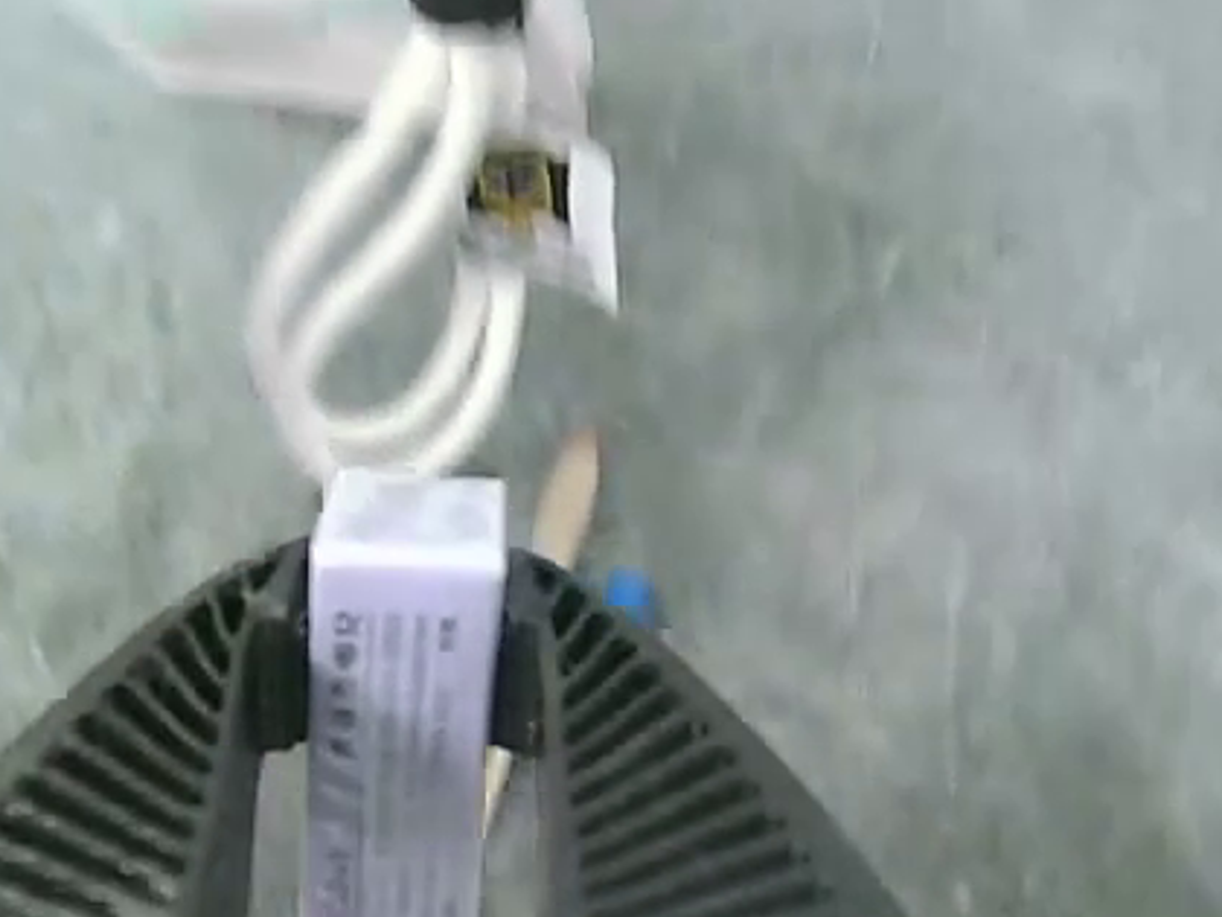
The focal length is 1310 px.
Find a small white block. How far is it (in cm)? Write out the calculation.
Location: (400, 813)
Edges: (309, 768), (480, 778)
Size in the image = √((480 - 309)² + (778 - 768)²) = 171 px
Actual size ≈ 1.6 cm
Distance = focal length · actual size / size in the image = 1310 · 1.6 / 171 = 12.3 cm
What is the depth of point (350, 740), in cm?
12.2
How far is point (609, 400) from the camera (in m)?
0.296
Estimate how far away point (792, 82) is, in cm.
33.7
